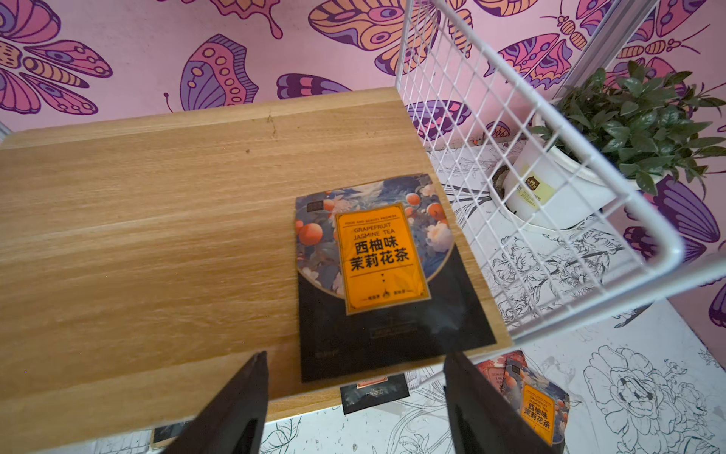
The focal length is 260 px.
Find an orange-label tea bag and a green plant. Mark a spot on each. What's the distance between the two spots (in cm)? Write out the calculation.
Orange-label tea bag: pixel (384, 278), depth: about 11.9 cm
Green plant: pixel (631, 117), depth: about 29.8 cm
Offset across the image: about 33.8 cm
Depth offset = 29.8 - 11.9 = 17.9 cm
Straight-line distance = sqrt(offset across the image^2 + depth offset^2) = sqrt(33.8^2 + 17.9^2) = 38.2 cm
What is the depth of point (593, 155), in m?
0.072
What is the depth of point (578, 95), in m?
0.341
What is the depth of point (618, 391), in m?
0.320
